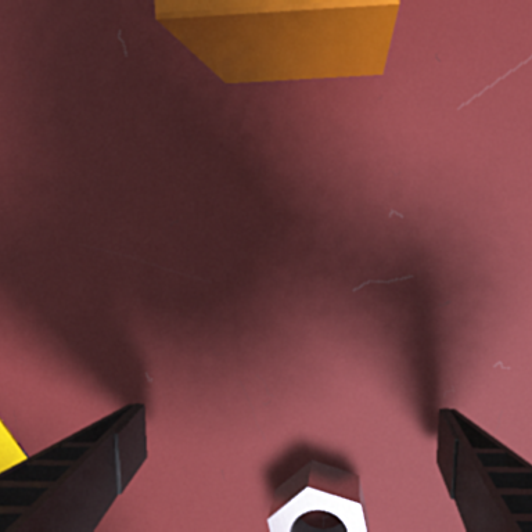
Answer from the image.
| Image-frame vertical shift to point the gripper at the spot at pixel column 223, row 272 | Up. |
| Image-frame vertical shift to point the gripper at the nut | Down. |
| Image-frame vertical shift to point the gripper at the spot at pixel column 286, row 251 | Up. |
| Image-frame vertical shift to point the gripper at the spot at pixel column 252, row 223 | Up. |
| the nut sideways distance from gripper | Right 8 mm. |
